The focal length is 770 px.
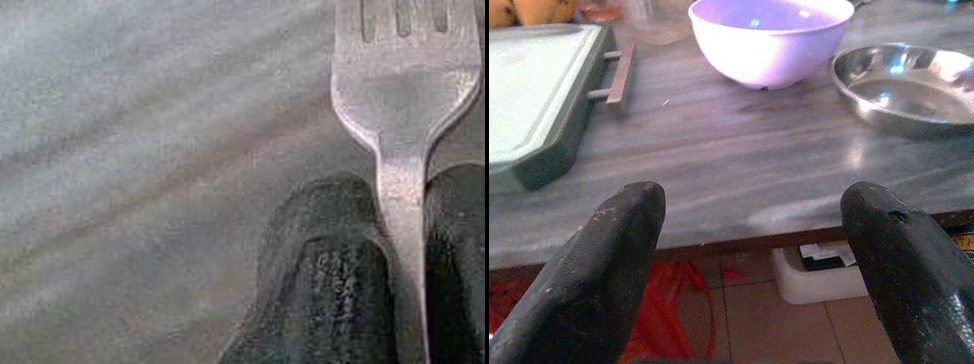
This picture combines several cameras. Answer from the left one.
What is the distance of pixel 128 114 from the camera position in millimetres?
172

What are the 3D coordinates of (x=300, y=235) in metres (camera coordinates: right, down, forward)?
(0.006, 0.006, 0.080)

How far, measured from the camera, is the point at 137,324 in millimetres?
128

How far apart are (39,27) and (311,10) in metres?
0.095

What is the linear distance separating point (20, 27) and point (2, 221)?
0.274 ft

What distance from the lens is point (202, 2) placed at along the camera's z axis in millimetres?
192

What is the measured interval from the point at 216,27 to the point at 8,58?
0.069m

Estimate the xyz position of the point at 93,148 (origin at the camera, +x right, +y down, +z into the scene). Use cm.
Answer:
(-3.2, -0.7, 16.8)

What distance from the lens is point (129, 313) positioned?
13.1 centimetres

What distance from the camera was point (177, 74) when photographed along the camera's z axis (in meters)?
0.173

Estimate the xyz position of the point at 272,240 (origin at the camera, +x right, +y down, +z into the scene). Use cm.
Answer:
(0.3, 0.7, 9.0)

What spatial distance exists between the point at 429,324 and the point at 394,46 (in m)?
0.065

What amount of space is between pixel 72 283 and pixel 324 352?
0.290 feet

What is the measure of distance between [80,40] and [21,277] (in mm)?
80

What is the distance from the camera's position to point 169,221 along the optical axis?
0.462 feet

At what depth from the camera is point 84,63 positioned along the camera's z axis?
0.647 feet

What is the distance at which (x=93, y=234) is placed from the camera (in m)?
0.149

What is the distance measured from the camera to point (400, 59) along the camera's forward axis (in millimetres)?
127
